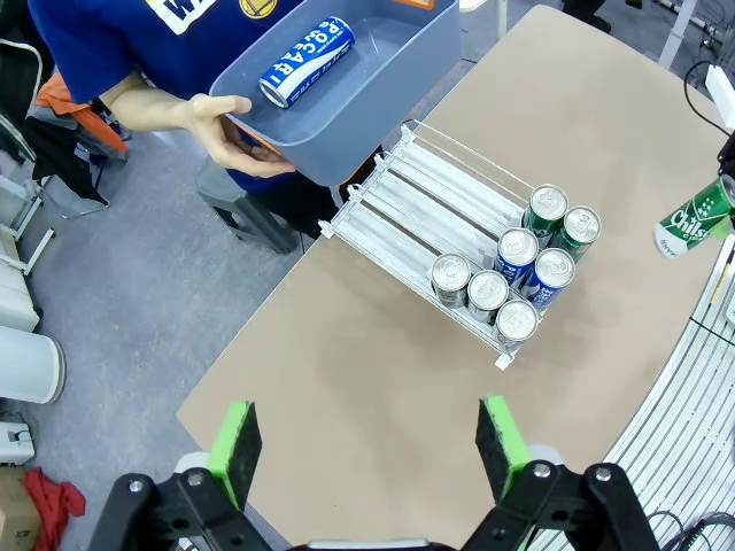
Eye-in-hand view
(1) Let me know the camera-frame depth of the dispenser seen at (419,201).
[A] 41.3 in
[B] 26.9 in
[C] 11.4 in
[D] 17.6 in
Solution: [B]
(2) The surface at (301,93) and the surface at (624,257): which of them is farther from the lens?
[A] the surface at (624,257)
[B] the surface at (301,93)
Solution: [A]
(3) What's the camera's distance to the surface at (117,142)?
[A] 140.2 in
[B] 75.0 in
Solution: [B]
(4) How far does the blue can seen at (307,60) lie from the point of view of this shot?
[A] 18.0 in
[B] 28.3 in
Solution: [A]
